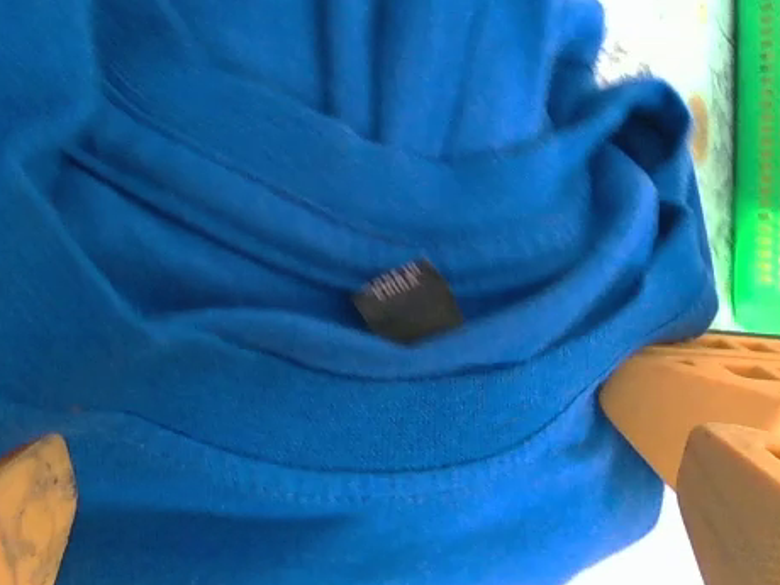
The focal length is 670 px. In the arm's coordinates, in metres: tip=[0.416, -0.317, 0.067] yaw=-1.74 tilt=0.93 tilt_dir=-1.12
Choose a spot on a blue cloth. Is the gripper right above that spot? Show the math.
Blue cloth: pixel (170, 78)
Where the gripper would land: (279, 435)
Gap right in the image ≈ -0.014 m
Gap up in the image ≈ 0.057 m
Image right, in the arm's axes = (cos(yaw), sin(yaw)) = (cos(-1.74), sin(-1.74)) = (-0.168, -0.986)
Image up, in the arm's axes = (-sin(yaw), cos(yaw)) = (0.986, -0.168)
Move = gap right · image right + gap up · image up = -0.014 · (-0.168, -0.986) + 0.057 · (0.986, -0.168) = (0.059, 0.004) m
New position = tip + move = (0.416, -0.317) + (0.059, 0.004) = (0.475, -0.313) m
Length of the move = √(0.059² + 0.004²) = 0.059 m
Lined up (within 0.02 m)? 0.059 ≥ 0.02, so no
